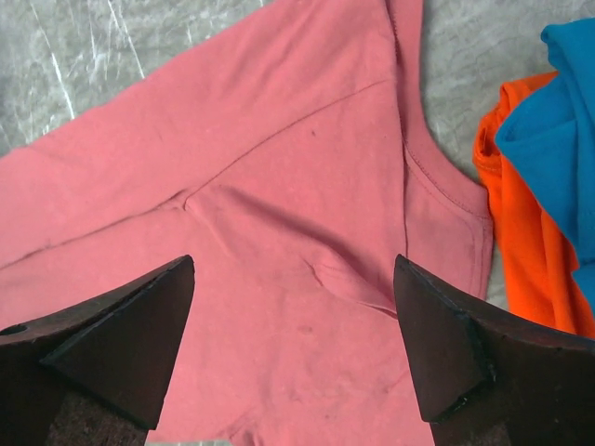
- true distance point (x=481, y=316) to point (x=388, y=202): 19.5 cm
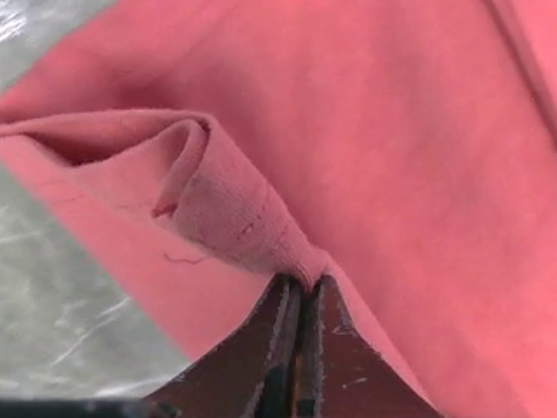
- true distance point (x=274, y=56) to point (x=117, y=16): 4.3 cm
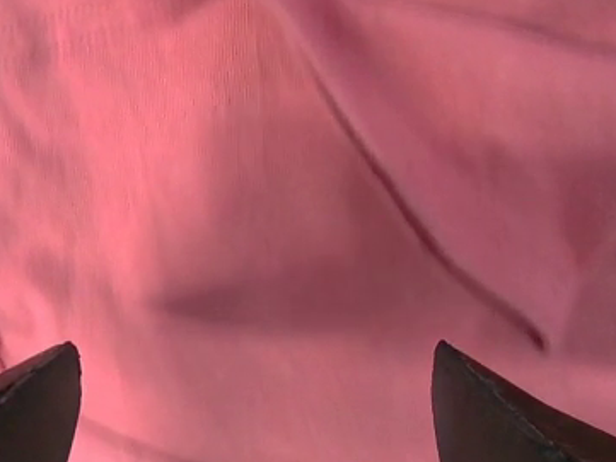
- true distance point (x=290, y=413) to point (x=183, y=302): 4.5 cm
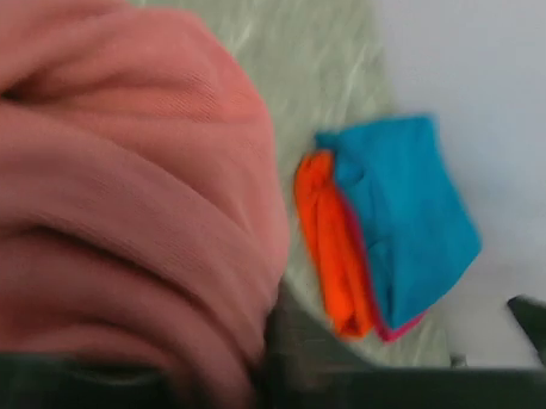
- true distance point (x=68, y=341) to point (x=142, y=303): 1.5 cm
